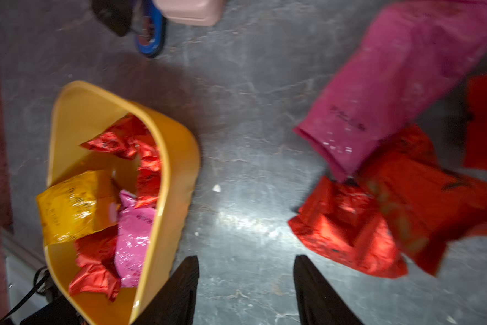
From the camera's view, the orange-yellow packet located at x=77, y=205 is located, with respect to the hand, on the left.
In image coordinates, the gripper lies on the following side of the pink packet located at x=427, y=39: left.
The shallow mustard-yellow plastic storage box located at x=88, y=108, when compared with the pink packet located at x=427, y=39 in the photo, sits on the left.
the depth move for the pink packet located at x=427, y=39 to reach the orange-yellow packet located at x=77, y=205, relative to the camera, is farther
